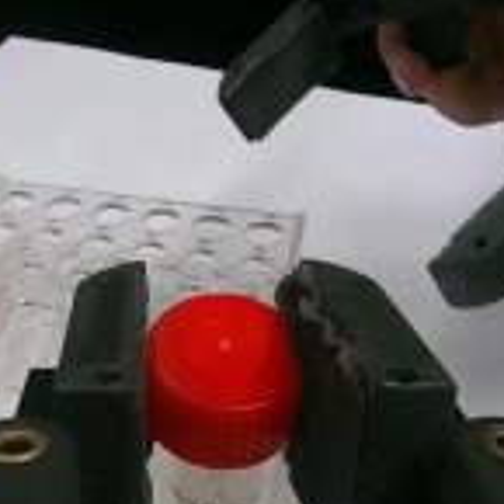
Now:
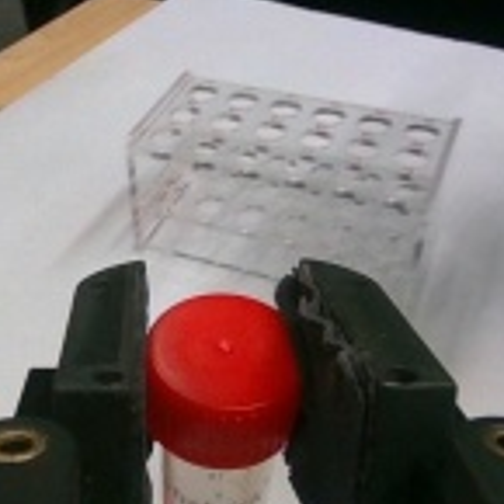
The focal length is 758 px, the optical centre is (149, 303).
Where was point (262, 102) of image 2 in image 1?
[85, 207]
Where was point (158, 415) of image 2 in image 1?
on the gripper
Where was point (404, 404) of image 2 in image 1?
on the gripper
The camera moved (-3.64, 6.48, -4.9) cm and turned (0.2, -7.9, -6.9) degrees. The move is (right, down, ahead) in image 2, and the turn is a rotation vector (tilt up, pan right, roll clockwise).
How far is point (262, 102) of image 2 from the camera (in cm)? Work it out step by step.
Match in image 1: (85, 207)
Lens distortion: small
Corrected for the turn = (85, 207) rotated by (-0.2, 7.9, 6.9) degrees = (201, 209)
Shift in y = 209 - 102 = 107 px
Pixels from centre = 209 - 303 = -94 px
Depth = (focal length · move down - pixels from centre · move ahead) / shift = (758 · 6.48 - (-94) · (-4.9)) / 107 = (4911.84 - 460.6) / 107 = 4451.24 / 107 = 41.6 cm
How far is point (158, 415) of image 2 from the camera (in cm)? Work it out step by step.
Match in image 1: it moves with the camera, so can't triangulate
Depth by eye ≈ 8.7 cm
